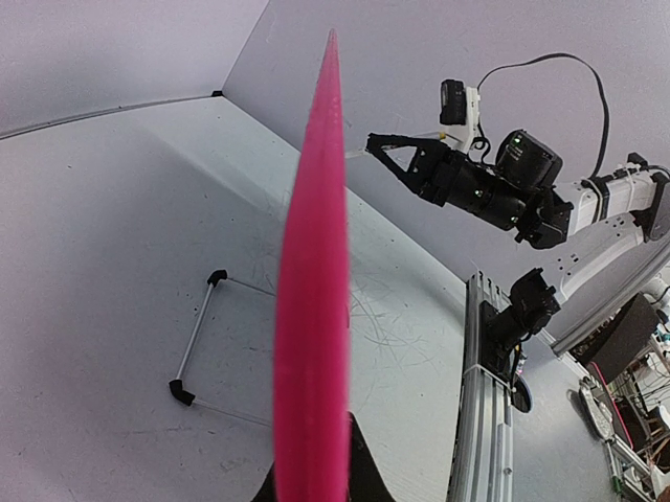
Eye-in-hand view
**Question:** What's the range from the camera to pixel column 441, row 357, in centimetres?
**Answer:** 50.6

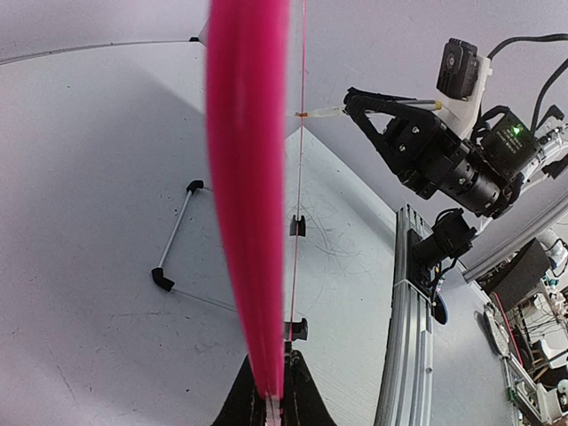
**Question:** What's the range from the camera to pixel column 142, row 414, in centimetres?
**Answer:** 18.0

